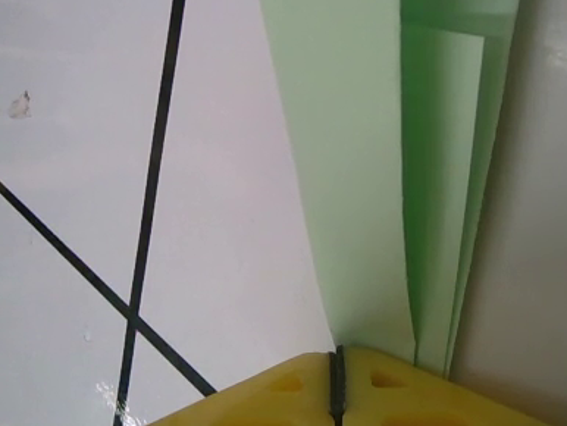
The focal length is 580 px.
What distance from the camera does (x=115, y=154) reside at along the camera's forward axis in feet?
0.448

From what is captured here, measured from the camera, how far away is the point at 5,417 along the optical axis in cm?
21.6

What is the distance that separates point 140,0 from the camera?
0.120 meters

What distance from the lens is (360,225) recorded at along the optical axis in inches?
3.28

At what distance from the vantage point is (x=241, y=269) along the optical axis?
11.2 centimetres

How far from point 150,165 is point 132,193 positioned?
0.011 m

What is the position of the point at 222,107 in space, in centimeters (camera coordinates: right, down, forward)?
(-1.1, -2.0, 10.8)

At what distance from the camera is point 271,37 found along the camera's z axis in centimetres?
8.8

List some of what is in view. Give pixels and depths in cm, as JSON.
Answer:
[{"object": "folded paper", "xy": [344, 77], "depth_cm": 7.9}]

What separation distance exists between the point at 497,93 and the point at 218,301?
0.072 m

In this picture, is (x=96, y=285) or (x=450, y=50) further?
(x=96, y=285)

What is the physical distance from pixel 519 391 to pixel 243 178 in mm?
58

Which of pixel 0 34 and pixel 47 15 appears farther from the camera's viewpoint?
pixel 0 34

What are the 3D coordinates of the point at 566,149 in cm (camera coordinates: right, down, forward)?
(3.4, -0.8, 6.7)

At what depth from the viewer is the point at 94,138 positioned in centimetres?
14.2

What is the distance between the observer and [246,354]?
116mm

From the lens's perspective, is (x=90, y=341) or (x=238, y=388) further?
(x=90, y=341)

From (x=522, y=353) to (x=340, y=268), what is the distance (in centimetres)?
2.8
